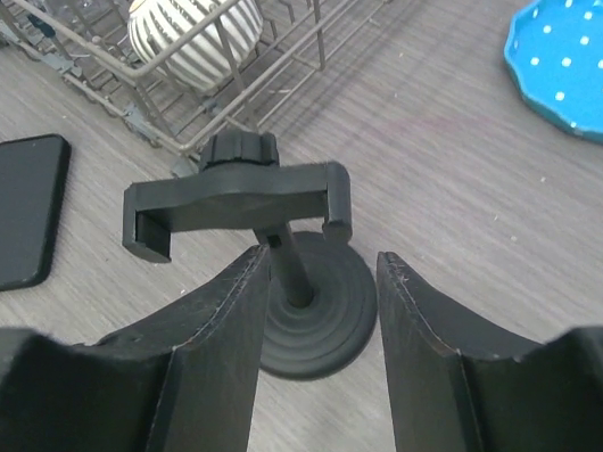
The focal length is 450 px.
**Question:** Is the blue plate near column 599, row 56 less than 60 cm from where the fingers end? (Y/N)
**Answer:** Y.

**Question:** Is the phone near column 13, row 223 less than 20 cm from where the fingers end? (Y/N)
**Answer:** N.

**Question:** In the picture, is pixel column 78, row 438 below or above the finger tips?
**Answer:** Below.

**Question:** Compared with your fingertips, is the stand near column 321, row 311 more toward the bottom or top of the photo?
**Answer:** Bottom.

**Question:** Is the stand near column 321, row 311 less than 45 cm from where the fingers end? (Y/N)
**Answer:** Y.

